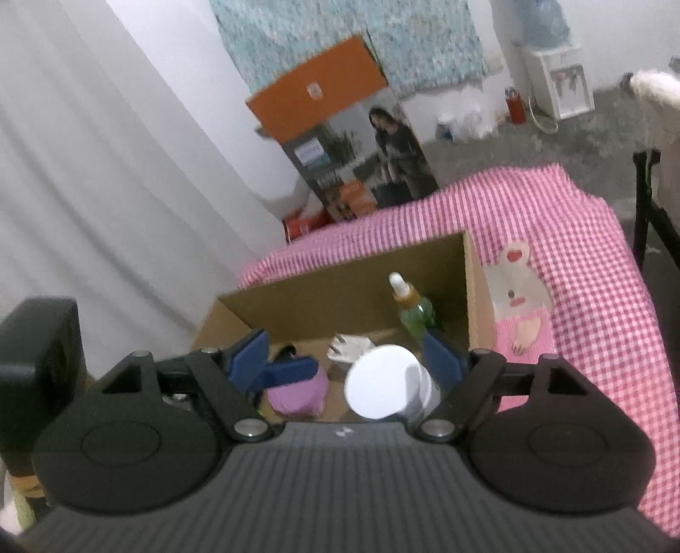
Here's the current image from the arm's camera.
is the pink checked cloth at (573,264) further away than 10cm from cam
Yes.
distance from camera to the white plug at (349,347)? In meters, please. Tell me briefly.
Seen from the camera, the white plug at (349,347) lies at a depth of 0.297m.
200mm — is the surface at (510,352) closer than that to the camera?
No.
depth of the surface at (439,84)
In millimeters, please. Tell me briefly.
In this image, the depth of the surface at (439,84) is roughly 1390mm.
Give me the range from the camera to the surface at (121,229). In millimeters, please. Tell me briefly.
The estimated depth of the surface at (121,229) from the camera is 1078mm.
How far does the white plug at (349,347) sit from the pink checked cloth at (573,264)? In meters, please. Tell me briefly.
From the pink checked cloth at (573,264) to the white plug at (349,347) it is 0.238m.
